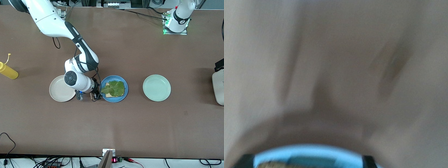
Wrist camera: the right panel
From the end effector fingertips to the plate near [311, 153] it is 13mm.
